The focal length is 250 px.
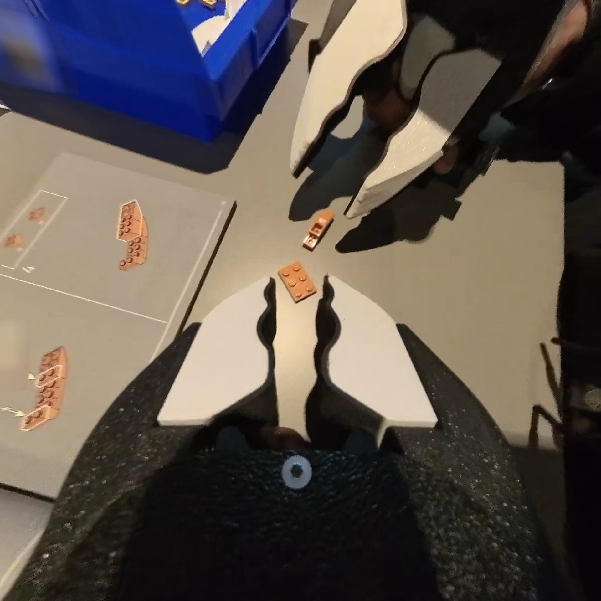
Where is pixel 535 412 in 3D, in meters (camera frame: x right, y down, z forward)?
(0.141, 0.067, 0.151)

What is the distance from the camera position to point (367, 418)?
0.208 feet

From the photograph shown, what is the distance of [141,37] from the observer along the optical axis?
13.5cm

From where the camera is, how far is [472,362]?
0.16m

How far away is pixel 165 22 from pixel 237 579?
0.679 ft

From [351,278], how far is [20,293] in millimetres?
196

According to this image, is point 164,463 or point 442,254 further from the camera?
point 442,254

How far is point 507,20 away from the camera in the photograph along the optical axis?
11.1 centimetres

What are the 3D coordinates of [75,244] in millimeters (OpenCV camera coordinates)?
(-139, -34, 156)

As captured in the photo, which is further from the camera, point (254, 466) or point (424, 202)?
point (424, 202)

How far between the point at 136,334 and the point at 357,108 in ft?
0.83

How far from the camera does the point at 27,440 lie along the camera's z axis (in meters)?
0.12

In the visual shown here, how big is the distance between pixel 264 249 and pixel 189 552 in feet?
0.50

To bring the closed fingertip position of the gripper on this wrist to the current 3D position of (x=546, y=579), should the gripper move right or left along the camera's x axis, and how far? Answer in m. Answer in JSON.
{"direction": "right", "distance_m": 0.040}

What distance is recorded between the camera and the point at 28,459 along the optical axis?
4.67 inches

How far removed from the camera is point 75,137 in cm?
18.7

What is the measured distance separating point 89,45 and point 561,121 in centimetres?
34.4

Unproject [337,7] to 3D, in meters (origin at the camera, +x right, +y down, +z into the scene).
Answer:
(0.018, -0.142, 0.122)

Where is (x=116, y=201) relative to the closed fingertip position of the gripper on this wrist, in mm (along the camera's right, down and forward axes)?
(-122, -56, 26)

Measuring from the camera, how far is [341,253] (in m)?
0.18

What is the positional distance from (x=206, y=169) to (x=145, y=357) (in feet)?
0.46

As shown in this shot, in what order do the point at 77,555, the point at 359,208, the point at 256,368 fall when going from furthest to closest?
the point at 359,208, the point at 256,368, the point at 77,555

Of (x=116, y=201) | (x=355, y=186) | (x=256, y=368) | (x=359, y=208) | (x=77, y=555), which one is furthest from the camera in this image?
(x=355, y=186)

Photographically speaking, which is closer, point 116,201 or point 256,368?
point 256,368

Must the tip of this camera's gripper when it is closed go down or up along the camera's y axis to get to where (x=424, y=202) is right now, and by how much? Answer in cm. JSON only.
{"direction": "up", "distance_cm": 6.6}

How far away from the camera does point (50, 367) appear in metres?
0.13

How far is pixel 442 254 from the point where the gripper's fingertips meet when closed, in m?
0.11
